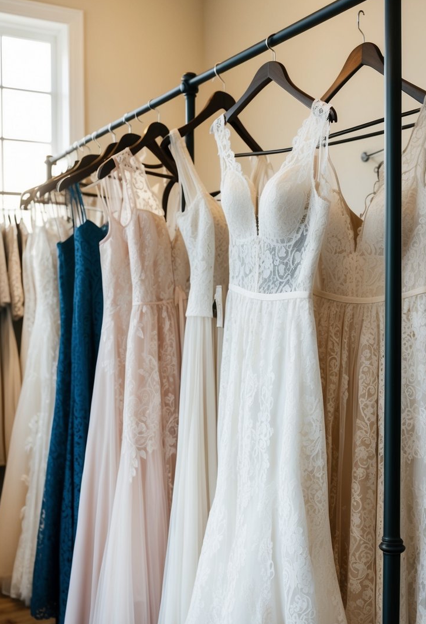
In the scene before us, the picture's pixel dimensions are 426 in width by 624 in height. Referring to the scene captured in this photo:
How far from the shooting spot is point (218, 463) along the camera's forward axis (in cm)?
156

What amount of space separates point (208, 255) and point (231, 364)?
34 centimetres

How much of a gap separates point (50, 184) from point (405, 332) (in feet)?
5.05

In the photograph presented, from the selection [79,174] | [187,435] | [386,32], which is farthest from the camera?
[79,174]

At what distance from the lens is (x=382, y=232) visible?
1.46 m

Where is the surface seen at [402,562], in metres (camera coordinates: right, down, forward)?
(0.38, 0.50, 1.30)

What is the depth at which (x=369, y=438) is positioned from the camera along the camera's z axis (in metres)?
1.42

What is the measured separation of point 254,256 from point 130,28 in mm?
2705

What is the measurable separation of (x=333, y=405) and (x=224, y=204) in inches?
21.6

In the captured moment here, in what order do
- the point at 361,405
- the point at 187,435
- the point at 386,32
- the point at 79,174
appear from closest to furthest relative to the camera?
the point at 386,32 → the point at 361,405 → the point at 187,435 → the point at 79,174

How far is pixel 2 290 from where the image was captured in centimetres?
314

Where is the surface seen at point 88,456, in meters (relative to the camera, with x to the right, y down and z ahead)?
(-0.38, 0.44, 1.98)

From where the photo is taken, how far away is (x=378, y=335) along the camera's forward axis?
4.76 feet

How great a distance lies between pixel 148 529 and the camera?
5.98 ft

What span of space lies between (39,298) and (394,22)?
5.61 feet

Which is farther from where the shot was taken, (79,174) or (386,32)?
(79,174)

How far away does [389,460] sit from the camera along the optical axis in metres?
1.19

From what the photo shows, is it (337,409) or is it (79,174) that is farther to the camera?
(79,174)

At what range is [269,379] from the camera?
145 cm

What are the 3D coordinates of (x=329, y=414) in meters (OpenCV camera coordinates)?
(0.27, 0.24, 1.51)

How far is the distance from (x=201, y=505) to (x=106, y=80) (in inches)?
108

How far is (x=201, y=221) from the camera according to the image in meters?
1.75

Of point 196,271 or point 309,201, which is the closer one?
point 309,201
